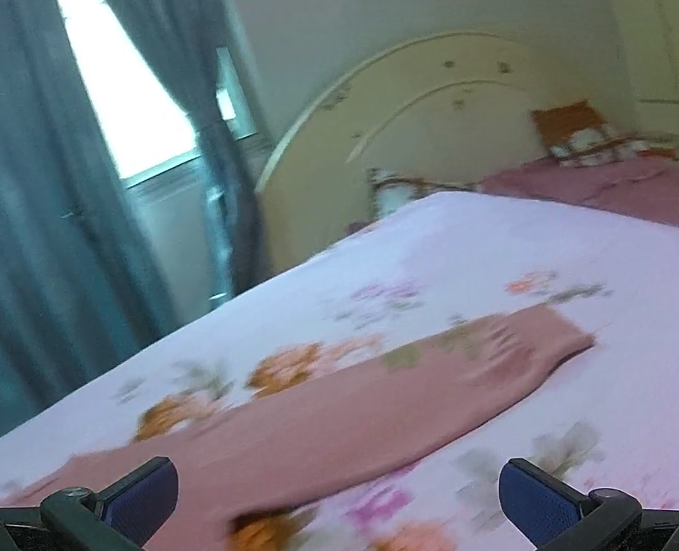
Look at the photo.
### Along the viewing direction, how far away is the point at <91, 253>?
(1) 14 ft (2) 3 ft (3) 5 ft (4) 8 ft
(3)

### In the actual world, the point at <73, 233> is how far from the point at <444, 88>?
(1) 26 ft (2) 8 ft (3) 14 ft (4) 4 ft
(4)

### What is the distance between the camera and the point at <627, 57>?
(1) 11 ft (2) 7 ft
(2)

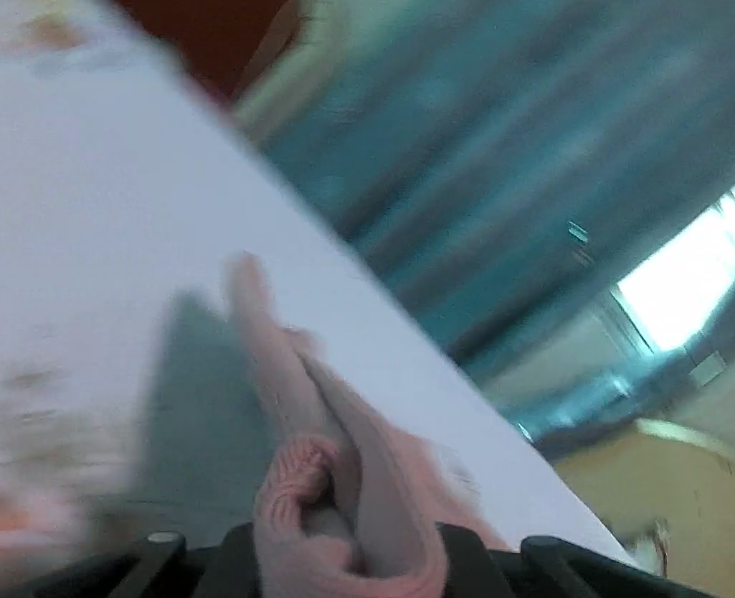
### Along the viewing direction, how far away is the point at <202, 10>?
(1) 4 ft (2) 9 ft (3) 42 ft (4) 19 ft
(1)

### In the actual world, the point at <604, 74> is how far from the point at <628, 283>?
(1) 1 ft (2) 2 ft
(2)

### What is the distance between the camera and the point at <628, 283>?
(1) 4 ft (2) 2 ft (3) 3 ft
(1)

